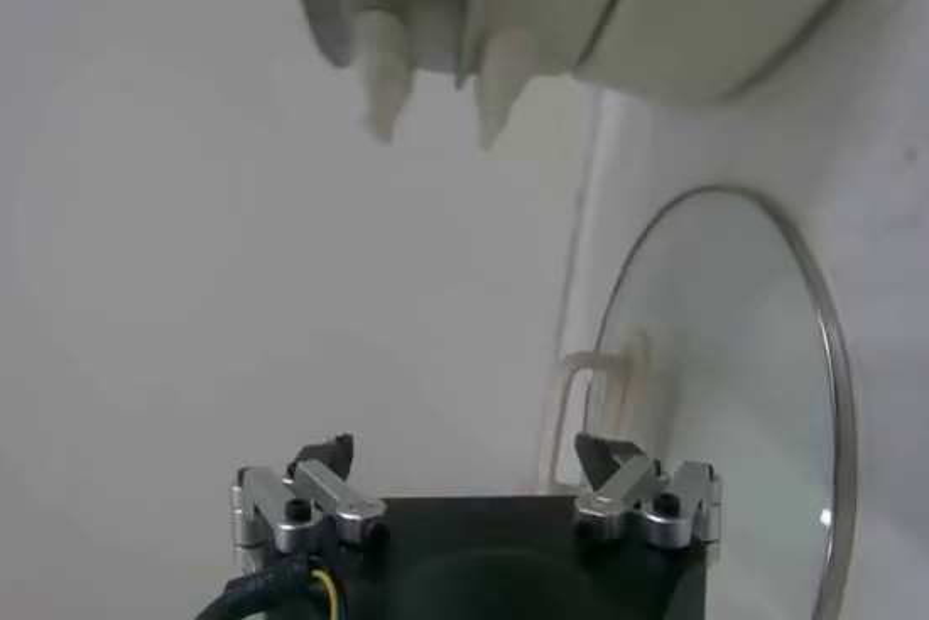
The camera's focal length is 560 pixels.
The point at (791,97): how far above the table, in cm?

0.0 cm.

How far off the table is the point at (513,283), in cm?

5.8 cm.

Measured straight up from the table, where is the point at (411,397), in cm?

15.2 cm.

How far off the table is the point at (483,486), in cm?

5.5 cm.

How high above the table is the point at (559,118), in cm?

3.7 cm.

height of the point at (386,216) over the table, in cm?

20.5 cm.

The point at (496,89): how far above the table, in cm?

13.1 cm.

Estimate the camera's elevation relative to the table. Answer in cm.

15.0 cm.

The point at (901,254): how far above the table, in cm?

0.0 cm.

